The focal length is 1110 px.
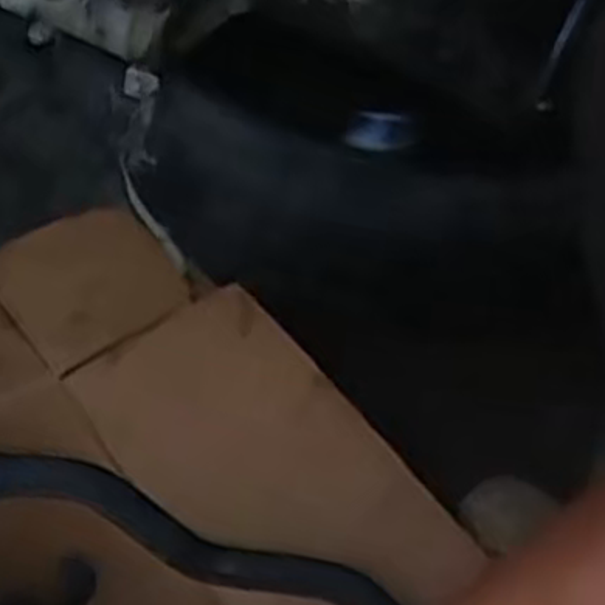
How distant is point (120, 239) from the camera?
0.911 meters

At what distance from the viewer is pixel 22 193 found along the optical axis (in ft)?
3.298

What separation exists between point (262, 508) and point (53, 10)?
40.7 centimetres

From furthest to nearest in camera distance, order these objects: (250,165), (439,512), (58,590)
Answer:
(250,165), (439,512), (58,590)

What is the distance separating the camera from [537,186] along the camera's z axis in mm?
902

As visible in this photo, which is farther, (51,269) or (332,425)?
(51,269)

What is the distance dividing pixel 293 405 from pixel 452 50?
352mm

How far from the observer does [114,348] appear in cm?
86.1

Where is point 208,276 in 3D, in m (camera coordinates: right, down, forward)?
(-0.076, -0.021, 0.899)

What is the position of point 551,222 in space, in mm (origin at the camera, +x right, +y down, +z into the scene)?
(203, -66, 917)

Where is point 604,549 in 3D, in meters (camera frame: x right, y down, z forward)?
(0.080, 0.065, 0.302)

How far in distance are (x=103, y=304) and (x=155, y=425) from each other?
0.392 feet

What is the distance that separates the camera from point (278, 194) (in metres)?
0.863

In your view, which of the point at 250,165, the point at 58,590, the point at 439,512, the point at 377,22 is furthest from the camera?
the point at 377,22

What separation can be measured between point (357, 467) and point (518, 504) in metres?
0.115

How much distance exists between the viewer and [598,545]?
303 mm

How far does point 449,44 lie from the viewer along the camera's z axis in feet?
3.142

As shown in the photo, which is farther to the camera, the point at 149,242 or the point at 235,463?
the point at 149,242

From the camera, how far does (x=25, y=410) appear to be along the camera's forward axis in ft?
2.737

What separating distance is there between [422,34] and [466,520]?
40.9cm

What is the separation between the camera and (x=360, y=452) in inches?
31.37

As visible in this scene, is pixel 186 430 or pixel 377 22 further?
pixel 377 22

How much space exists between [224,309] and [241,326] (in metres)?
0.020
